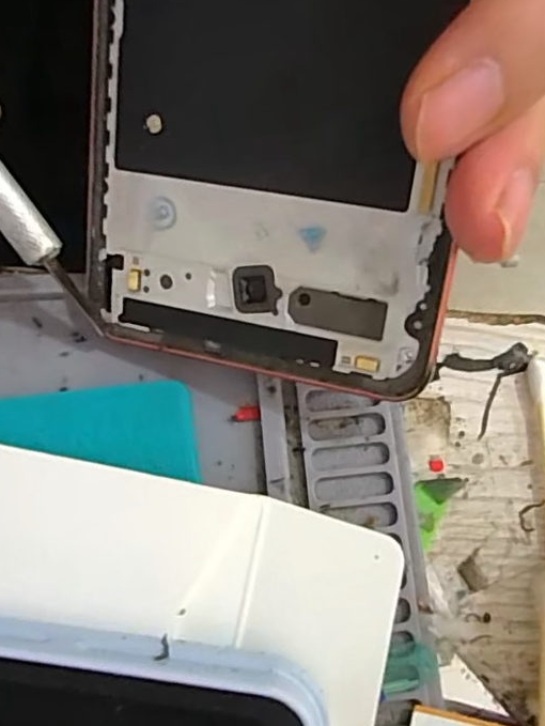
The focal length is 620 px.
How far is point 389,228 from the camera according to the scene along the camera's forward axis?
11.5 cm

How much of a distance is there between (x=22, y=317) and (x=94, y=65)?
0.054m

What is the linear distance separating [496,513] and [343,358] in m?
0.051

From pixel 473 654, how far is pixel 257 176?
4.27 inches

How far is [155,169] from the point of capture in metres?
0.130

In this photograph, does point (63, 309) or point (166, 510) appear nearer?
point (166, 510)

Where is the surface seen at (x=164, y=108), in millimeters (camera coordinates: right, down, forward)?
(-20, -48, 127)

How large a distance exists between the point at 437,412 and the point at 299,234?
0.170 feet

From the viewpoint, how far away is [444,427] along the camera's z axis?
138 millimetres

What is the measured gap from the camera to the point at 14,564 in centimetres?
11.9

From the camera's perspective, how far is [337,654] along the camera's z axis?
11.0 cm

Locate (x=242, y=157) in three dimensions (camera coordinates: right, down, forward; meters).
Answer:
(-0.005, -0.039, 0.124)

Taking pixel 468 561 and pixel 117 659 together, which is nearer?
pixel 117 659

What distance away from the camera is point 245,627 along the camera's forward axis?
4.51 inches

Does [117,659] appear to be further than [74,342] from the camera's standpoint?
No

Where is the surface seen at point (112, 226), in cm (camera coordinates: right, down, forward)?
(-3.2, -2.8, 13.6)

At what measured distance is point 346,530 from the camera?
0.114m

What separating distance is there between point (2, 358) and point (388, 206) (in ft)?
0.292

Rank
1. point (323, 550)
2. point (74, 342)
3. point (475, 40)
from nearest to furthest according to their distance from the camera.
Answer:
point (475, 40) < point (323, 550) < point (74, 342)

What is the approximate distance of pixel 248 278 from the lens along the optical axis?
0.127 m

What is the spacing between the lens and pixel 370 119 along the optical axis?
0.371ft

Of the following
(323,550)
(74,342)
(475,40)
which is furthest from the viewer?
(74,342)

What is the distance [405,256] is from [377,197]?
12mm
